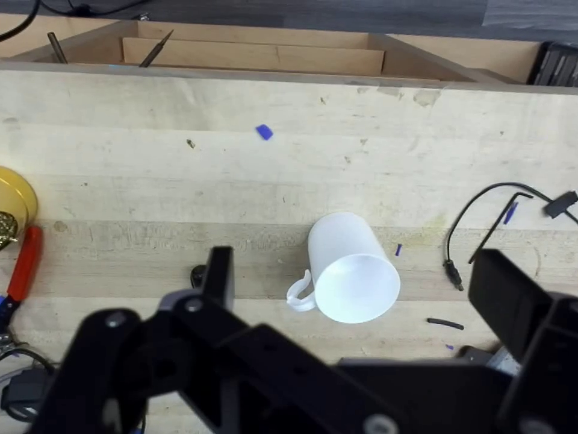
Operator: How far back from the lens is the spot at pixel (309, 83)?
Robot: Roughly 372 mm from the viewpoint.
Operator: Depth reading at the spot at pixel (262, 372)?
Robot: Its depth is about 84 mm.
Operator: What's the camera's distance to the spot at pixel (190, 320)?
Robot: The camera is 108 mm from the spot at pixel (190, 320).
